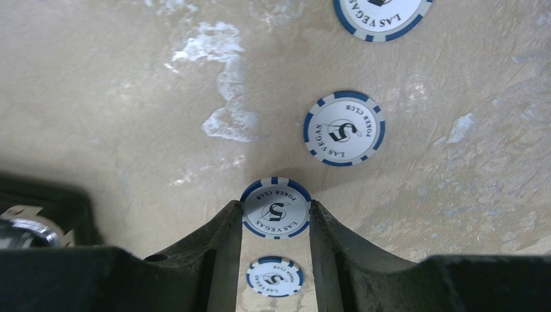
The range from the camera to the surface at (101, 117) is 5.8 in.
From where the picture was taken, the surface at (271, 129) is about 5.7 in away.
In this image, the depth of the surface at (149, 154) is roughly 6.2 in.
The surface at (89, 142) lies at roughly 6.1 in from the camera.
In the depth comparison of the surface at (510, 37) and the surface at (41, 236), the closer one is the surface at (510, 37).
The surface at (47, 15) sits 4.9 in from the camera.
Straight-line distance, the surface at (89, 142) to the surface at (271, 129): 4.0 in.
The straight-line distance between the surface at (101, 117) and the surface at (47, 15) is 1.9 in.
